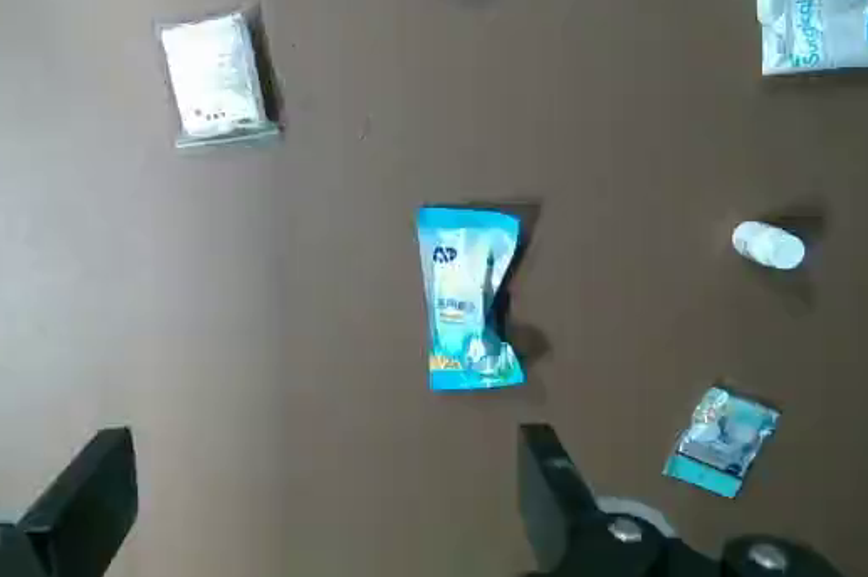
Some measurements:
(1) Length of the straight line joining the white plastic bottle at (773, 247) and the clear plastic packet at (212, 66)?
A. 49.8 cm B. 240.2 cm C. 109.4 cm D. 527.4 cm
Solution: A
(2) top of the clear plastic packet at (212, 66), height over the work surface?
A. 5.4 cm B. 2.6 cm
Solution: B
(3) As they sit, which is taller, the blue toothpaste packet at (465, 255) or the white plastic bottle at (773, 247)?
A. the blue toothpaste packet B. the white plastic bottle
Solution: B
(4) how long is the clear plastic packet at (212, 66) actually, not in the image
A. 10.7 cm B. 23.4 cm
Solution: A
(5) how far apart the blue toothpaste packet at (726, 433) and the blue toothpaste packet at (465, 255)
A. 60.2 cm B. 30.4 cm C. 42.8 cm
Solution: B
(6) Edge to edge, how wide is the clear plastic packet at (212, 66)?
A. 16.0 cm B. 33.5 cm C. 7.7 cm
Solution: C
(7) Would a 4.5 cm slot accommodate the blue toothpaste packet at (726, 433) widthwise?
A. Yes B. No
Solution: B
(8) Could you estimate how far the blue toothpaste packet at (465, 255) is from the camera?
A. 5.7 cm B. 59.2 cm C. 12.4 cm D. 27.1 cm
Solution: B
